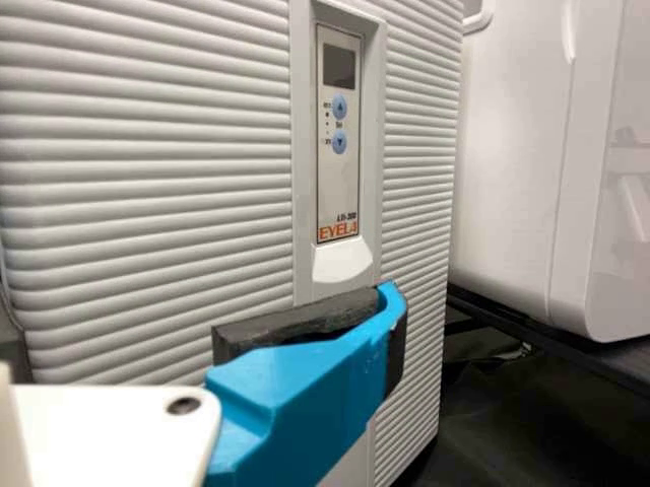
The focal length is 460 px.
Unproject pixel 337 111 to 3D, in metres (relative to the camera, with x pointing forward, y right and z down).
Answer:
(0.258, 0.009, -0.073)

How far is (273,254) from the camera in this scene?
0.766 feet

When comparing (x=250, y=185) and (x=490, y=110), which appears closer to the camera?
(x=250, y=185)

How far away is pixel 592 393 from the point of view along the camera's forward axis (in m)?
0.551

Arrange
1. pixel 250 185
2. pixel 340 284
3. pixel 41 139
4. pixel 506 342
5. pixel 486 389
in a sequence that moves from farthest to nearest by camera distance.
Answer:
pixel 506 342 > pixel 486 389 > pixel 340 284 > pixel 250 185 > pixel 41 139

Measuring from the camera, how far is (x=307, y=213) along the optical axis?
24.8cm

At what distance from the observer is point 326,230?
0.265m

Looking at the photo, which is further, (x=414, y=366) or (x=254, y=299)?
(x=414, y=366)

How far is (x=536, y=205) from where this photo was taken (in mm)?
353

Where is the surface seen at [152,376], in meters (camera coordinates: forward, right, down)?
(0.194, -0.071, 0.058)

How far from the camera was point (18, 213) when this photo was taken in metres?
0.155

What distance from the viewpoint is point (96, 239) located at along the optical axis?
6.68 inches

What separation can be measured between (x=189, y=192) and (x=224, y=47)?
0.064 m

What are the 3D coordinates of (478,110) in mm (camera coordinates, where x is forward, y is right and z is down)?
(390, 133, -111)

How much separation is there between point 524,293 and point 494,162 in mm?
111

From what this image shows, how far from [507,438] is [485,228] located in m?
0.217

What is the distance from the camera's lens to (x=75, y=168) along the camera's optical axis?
0.528ft

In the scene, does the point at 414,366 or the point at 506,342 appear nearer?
the point at 414,366

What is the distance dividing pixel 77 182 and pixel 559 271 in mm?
322

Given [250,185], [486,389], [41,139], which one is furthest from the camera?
[486,389]

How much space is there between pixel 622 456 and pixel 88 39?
1.794 feet

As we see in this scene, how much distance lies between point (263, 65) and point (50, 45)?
89 mm

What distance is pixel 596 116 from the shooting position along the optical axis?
303 millimetres
